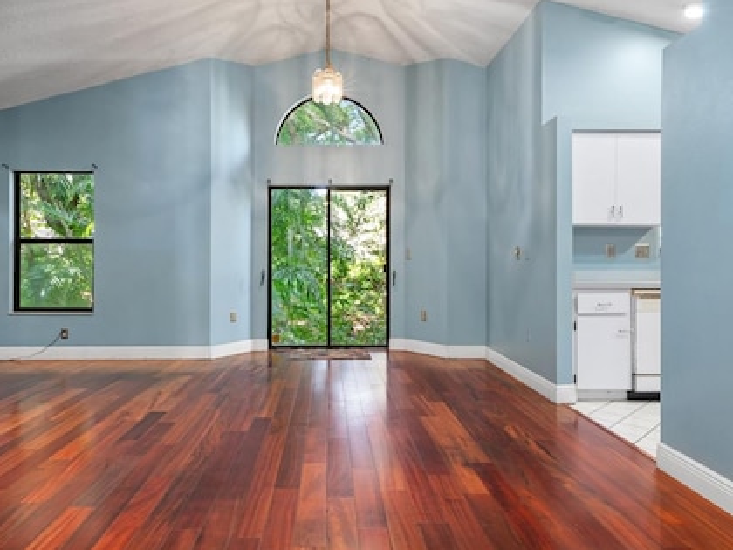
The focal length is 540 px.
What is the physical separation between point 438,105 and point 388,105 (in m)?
0.61

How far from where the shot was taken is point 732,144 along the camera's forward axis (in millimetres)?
2317

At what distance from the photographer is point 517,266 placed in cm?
484

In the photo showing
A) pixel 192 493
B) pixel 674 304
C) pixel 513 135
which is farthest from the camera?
pixel 513 135

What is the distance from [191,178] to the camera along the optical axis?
17.8 feet

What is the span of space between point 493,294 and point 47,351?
179 inches

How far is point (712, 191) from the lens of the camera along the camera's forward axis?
2.43 m

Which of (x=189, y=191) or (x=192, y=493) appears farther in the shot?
(x=189, y=191)

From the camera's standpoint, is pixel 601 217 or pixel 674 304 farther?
pixel 601 217

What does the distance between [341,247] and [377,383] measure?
6.75ft

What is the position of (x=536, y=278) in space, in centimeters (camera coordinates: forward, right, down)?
(438, 133, 2)

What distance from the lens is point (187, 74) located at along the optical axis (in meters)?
5.39

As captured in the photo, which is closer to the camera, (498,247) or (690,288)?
(690,288)

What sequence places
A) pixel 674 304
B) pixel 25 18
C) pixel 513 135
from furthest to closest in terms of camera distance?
pixel 513 135
pixel 25 18
pixel 674 304

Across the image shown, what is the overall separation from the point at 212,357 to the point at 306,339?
112 centimetres

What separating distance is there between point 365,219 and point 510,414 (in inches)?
122

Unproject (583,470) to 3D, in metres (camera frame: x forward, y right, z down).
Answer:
(2.70, 1.02, 0.93)

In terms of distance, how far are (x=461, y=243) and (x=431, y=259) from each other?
0.36 metres

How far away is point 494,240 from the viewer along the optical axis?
17.8 feet

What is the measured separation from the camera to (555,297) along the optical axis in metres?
3.99

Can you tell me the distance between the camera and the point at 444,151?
5746mm

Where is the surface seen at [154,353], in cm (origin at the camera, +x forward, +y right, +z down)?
(544, -218, 80)

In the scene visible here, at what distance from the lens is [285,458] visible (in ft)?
9.02
